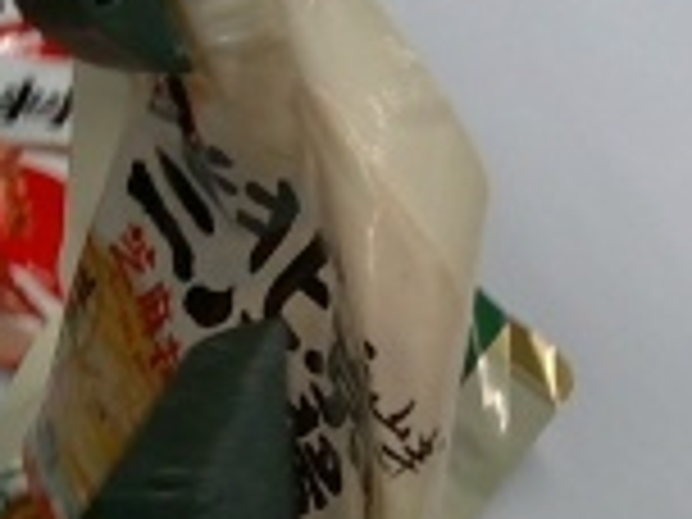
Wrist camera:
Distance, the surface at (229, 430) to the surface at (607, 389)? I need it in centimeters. 25.7 centimeters
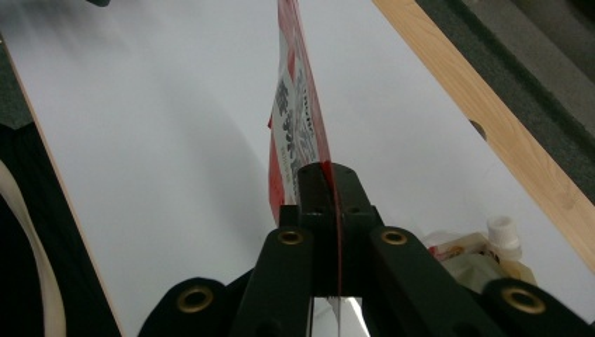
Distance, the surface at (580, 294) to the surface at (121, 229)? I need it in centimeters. 54.1 centimeters
